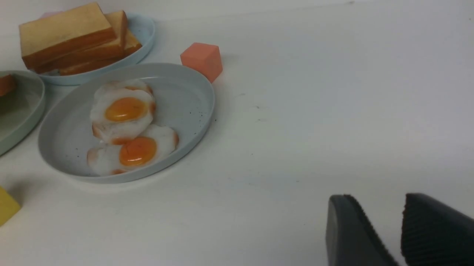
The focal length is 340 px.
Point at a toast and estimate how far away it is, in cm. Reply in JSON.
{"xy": [76, 30], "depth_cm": 44.3}
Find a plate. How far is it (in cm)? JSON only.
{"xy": [183, 91], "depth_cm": 41.0}
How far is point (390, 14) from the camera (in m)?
0.483
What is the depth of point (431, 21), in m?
0.455
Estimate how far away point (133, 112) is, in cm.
36.6
